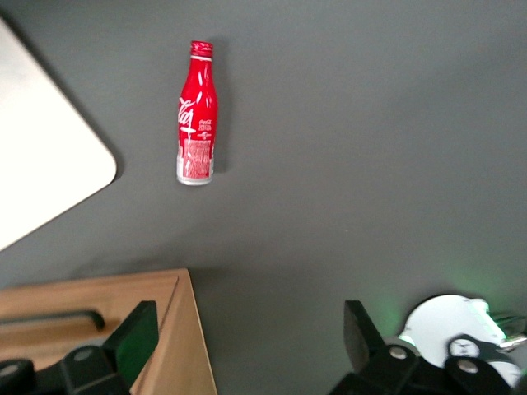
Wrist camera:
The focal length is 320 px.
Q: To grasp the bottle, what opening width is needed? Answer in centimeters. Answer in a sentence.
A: The bottle is roughly 5.0 cm across.
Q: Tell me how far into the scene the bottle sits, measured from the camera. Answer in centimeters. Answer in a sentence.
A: The z-distance from the camera to the bottle is 40.4 cm.
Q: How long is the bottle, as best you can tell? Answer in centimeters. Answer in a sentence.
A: The maximum extent of the bottle is roughly 18.4 cm.
